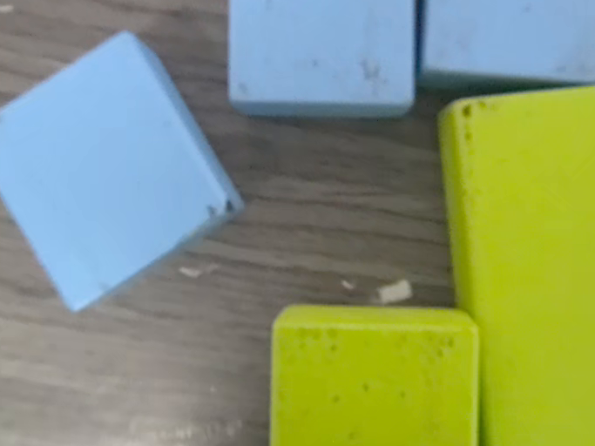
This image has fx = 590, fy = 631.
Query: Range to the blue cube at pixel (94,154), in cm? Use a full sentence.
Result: Seen from the camera, the blue cube at pixel (94,154) lies at a depth of 8.8 centimetres.
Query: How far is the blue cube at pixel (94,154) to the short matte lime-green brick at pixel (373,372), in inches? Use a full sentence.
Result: The short matte lime-green brick at pixel (373,372) lies at a distance from the blue cube at pixel (94,154) of about 2.0 inches.
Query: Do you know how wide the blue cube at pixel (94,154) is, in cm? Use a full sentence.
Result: The blue cube at pixel (94,154) measures 2.9 centimetres across.
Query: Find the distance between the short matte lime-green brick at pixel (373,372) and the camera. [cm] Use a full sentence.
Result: In this image, the depth of the short matte lime-green brick at pixel (373,372) is roughly 7.9 centimetres.
